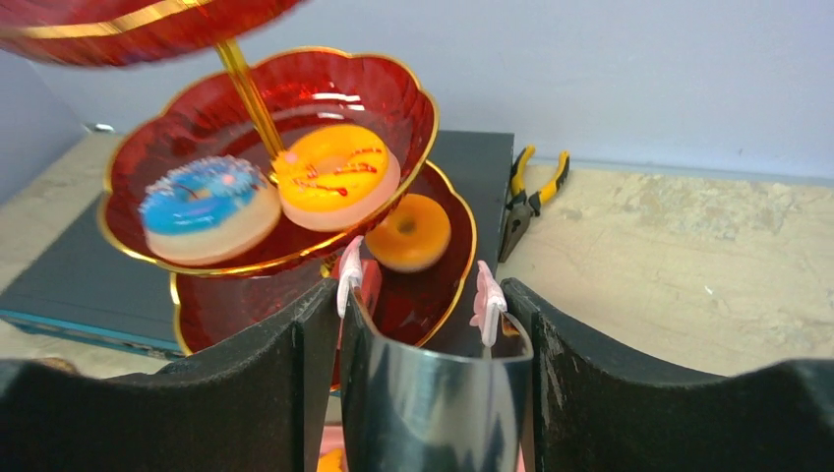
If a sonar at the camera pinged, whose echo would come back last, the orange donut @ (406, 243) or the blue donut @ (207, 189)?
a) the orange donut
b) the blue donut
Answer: a
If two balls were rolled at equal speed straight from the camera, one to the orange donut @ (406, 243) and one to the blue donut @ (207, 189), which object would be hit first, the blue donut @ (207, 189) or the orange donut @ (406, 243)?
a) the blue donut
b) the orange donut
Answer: a
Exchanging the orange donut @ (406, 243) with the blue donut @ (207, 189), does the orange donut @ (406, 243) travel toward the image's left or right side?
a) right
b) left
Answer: b
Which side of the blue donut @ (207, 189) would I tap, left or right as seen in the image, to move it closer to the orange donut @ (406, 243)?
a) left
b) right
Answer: a
